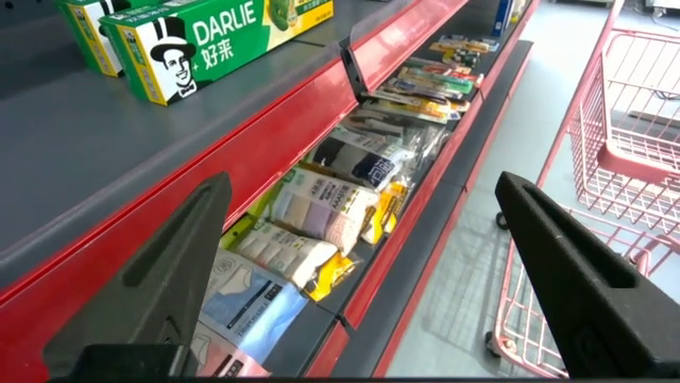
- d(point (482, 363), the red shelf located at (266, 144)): 108 cm.
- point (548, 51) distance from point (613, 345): 306 cm.
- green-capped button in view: No.
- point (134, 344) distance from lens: 7 cm.
